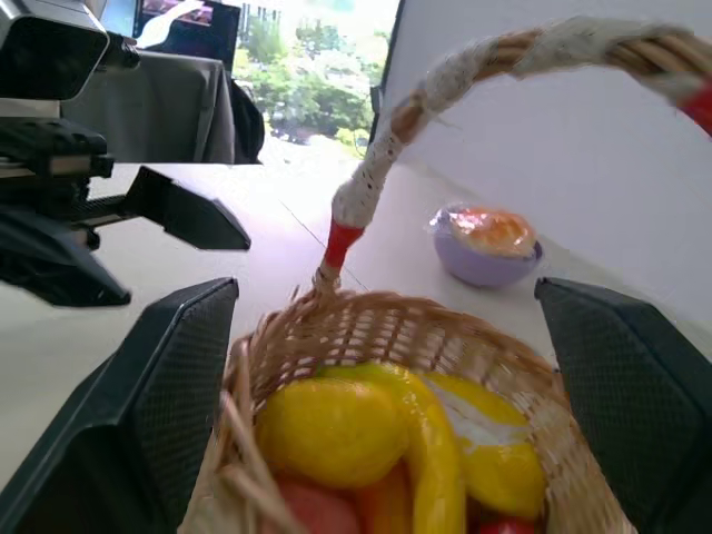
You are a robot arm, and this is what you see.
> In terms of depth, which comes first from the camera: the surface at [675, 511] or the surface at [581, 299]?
the surface at [675, 511]
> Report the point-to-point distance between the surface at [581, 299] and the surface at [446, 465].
15.5 cm
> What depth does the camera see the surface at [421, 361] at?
28.6 cm
